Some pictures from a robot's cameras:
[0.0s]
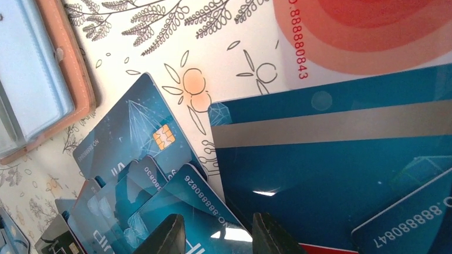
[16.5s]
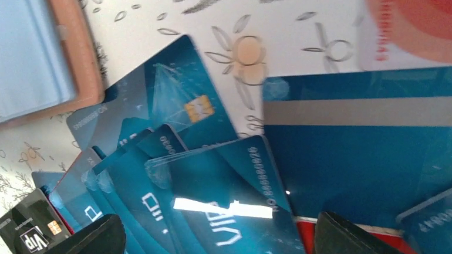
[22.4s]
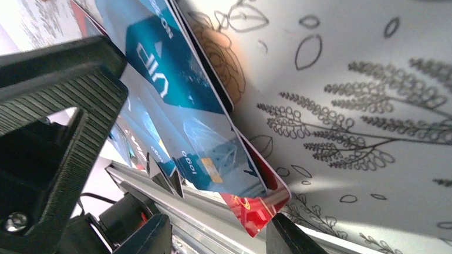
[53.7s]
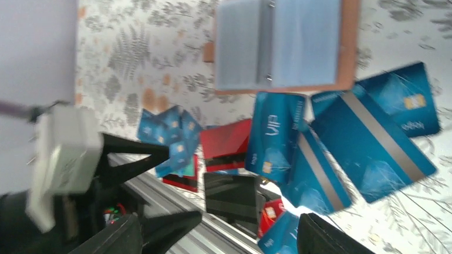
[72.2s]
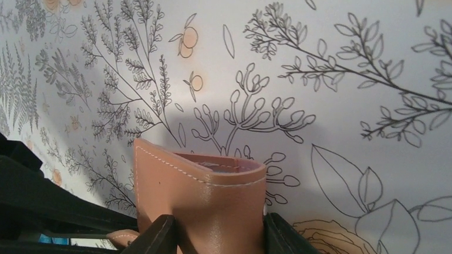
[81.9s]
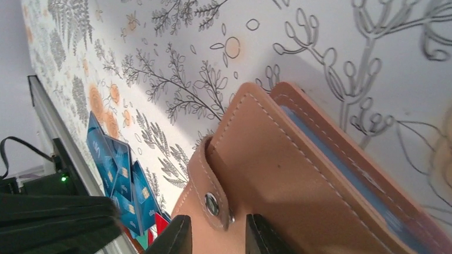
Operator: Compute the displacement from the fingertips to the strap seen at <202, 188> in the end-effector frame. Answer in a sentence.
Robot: The arm brings its fingertips to the strap seen at <202, 188> by translating the gripper 9 mm left, 7 mm up and 14 mm forward.
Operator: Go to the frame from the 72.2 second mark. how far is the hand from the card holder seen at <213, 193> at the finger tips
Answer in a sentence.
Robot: Measured at the fingertips, my distance to the card holder seen at <213, 193> is 28 mm.
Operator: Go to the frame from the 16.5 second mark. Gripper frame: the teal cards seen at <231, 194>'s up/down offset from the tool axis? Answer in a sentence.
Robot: In the gripper's frame, the teal cards seen at <231, 194> sits relative to its pointing line, up or down, at 6 mm up.
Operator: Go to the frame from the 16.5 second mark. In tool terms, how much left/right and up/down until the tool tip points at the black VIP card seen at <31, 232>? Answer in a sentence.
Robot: Depth aside, aligning with the black VIP card seen at <31, 232> needs a move of 133 mm left and 63 mm down.
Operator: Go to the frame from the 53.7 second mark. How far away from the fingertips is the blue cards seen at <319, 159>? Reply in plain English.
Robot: Distance from the fingertips to the blue cards seen at <319, 159>: 163 mm.
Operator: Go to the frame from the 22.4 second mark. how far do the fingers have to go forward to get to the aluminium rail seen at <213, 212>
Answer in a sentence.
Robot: The approach-axis offset between the TCP and the aluminium rail seen at <213, 212> is 74 mm.
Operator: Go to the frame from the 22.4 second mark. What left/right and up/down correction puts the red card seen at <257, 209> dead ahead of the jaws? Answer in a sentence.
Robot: The planar move that aligns the end effector with the red card seen at <257, 209> is 13 mm right and 8 mm up.
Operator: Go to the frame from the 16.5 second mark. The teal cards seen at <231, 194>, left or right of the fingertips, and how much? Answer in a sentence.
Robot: To line the gripper up with the teal cards seen at <231, 194>, it needs to move 4 mm right.
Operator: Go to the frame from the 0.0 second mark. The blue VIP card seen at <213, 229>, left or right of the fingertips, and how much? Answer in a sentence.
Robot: Measured sideways from the fingers, the position of the blue VIP card seen at <213, 229> is 3 mm left.
